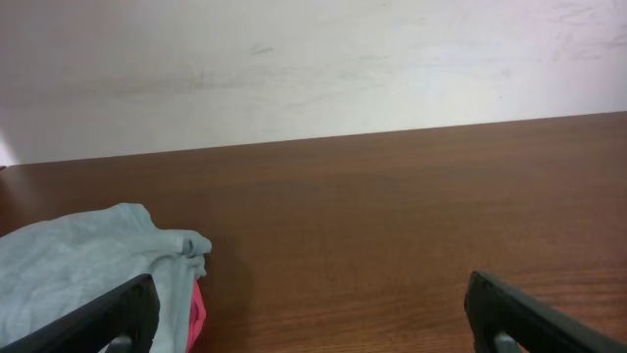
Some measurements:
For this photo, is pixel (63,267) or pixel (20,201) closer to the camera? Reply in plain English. Pixel (63,267) is closer.
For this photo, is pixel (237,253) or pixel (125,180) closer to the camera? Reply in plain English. Pixel (237,253) is closer.
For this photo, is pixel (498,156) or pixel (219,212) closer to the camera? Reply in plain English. Pixel (219,212) is closer.
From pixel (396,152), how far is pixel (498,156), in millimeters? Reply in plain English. The distance is about 163mm.
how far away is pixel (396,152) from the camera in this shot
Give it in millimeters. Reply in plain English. About 551mm.
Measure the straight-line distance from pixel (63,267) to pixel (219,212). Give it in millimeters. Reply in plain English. Just about 215mm.
